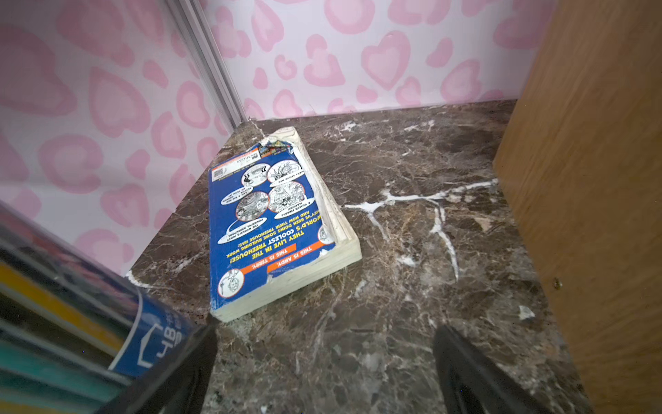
Input: Where along the depth axis is the spot at 592,397, counting from the camera?
Output: 127 millimetres
Input: I'd like the distance from the camera to the spot at 557,52.
Output: 160 millimetres
Input: Find the distance between the spot at 87,274 and the camera.
Output: 115 millimetres
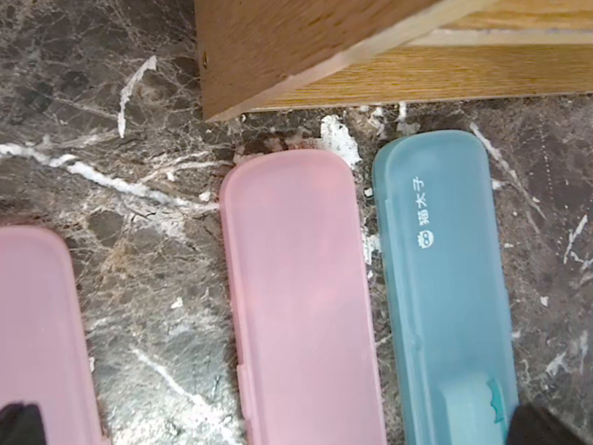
Input: Where along the depth axis is the spot at 483,79, counting from the camera?
Output: 298 millimetres
Input: I'd like the distance from the camera to the spot at 358,346.
Output: 283 millimetres
Input: Find the distance between the spot at 332,254 and the camera.
Output: 272 millimetres
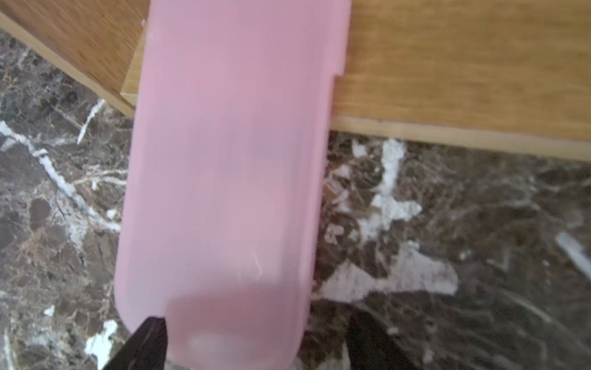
Input: Where along the depth axis is the spot at 162,150, counting from the camera?
Output: 102 millimetres
Input: I'd like the distance from the camera to the spot at 238,109.
Output: 100 millimetres
Input: Find the distance between the spot at 274,271 and the camera.
Output: 96 millimetres
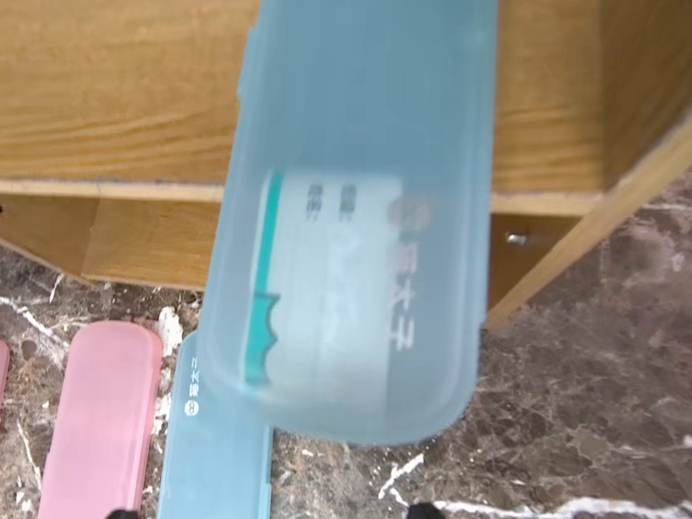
Input: Where along the depth axis is the spot at 294,147, counting from the camera?
Output: 128 millimetres
Input: I'd like the distance from the camera to the spot at 70,384.
Output: 279 millimetres
Input: Find the distance between the spot at 412,307 and the camera.
Output: 110 millimetres
